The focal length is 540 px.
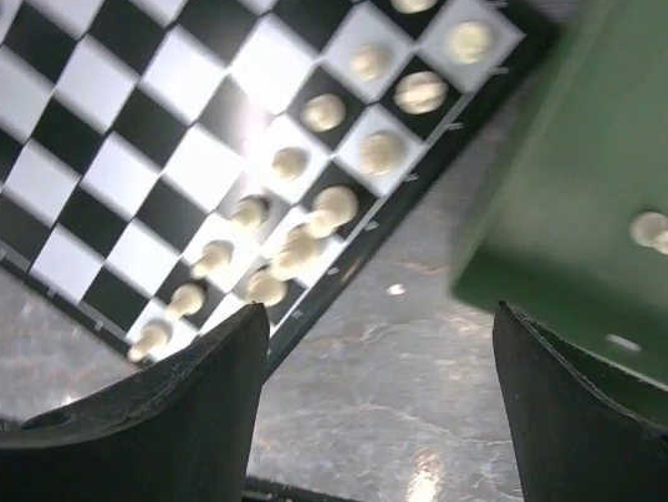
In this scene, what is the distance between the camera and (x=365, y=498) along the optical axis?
1.127 ft

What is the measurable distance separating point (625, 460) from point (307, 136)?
0.219m

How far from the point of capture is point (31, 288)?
1.048 ft

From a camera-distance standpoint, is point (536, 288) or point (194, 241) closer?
point (536, 288)

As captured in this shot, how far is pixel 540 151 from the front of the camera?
0.256m

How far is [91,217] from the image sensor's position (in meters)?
0.297

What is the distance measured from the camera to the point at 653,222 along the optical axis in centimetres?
25.0

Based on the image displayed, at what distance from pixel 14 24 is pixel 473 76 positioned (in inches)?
8.67

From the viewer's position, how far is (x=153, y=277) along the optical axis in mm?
301

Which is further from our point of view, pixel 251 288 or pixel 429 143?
pixel 251 288

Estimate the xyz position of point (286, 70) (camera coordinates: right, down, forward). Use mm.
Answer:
(-21, -84, 254)

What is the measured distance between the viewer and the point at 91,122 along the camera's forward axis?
28.0 centimetres

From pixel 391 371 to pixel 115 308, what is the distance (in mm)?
160

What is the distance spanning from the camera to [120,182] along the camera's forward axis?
11.32 inches

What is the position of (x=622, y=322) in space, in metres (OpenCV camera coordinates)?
(0.154, 0.038, 0.271)

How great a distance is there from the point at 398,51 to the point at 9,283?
0.879ft

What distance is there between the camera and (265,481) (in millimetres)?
354

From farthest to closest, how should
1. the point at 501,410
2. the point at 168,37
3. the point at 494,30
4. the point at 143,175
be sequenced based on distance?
the point at 501,410 > the point at 143,175 > the point at 168,37 > the point at 494,30

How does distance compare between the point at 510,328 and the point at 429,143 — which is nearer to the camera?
the point at 510,328

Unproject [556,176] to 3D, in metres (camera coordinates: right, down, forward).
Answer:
(0.112, -0.037, 0.258)

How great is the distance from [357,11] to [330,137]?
5.7 cm

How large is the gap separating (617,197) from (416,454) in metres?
0.191

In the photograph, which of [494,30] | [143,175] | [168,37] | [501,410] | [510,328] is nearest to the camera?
[510,328]
